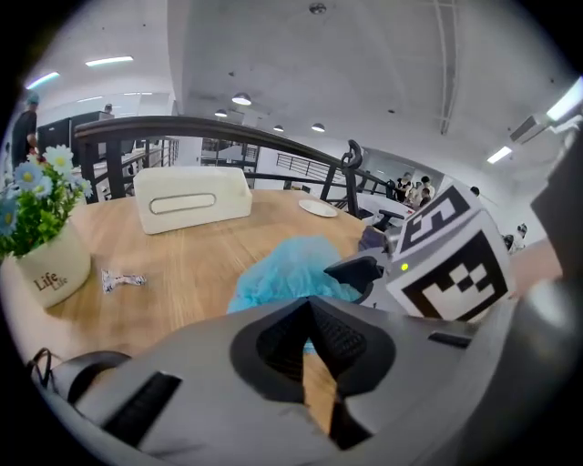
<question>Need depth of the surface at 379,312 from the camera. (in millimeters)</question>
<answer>68 millimeters</answer>
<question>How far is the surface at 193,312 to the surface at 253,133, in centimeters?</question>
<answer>75.0 centimeters</answer>
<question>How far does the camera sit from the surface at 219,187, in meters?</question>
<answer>0.254 meters</answer>
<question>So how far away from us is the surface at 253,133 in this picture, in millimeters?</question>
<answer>580 millimeters</answer>
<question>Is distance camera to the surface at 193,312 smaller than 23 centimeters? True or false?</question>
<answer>true</answer>
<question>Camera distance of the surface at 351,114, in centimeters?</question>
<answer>369.8 centimeters</answer>
